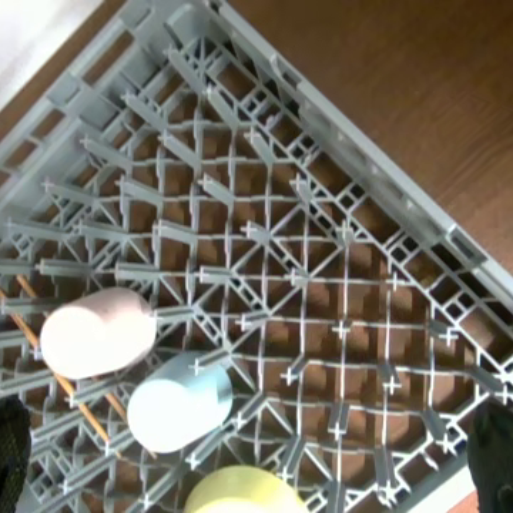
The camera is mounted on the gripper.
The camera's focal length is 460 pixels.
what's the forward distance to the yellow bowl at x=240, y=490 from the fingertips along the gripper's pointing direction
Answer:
I'd say 0.184 m.
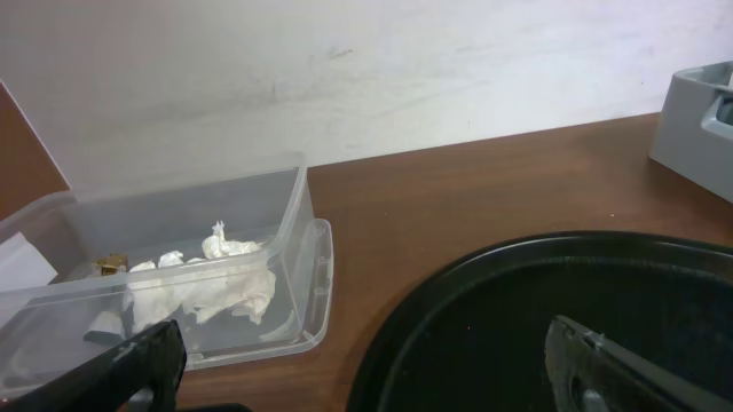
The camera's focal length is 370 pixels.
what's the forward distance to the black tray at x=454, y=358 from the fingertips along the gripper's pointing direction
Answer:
I'd say 0.124 m.
